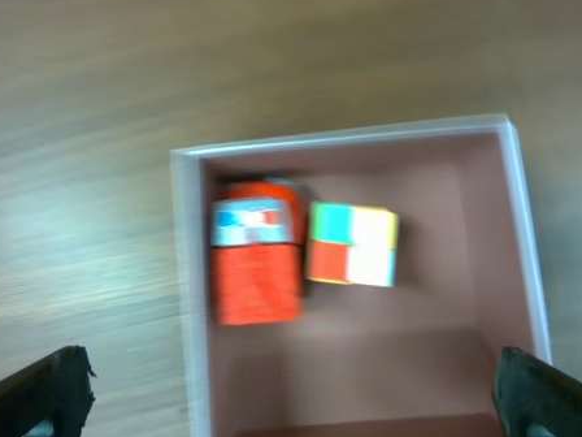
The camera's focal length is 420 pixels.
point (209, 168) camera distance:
27.4 cm.
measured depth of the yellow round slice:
No yellow round slice visible.
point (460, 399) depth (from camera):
30.3 cm.
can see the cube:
Yes.
